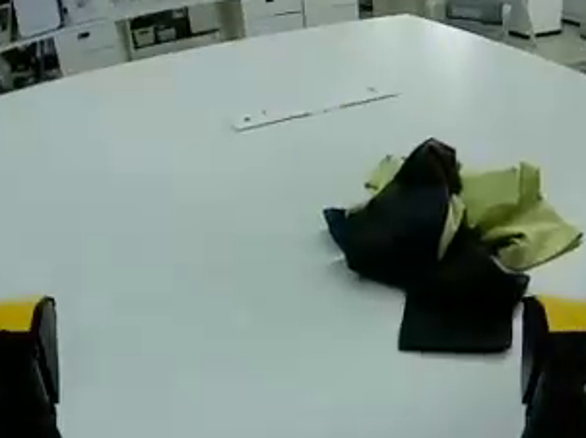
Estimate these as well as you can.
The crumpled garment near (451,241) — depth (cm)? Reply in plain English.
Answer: Approximately 32.8 centimeters.
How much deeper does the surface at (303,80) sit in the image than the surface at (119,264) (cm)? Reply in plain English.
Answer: Approximately 38.7 centimeters.
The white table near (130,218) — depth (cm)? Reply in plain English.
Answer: Its depth is about 44.9 centimeters.
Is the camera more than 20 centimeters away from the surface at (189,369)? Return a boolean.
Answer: True
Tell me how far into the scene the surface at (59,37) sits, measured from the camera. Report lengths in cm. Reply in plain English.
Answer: 179.5 centimeters.
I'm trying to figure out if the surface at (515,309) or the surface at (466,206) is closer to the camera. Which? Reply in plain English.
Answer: It's the surface at (515,309).
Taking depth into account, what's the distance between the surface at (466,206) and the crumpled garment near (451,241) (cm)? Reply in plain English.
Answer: Best guess: 4.2 centimeters.
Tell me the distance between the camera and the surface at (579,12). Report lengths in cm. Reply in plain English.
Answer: 367.1 centimeters or so.
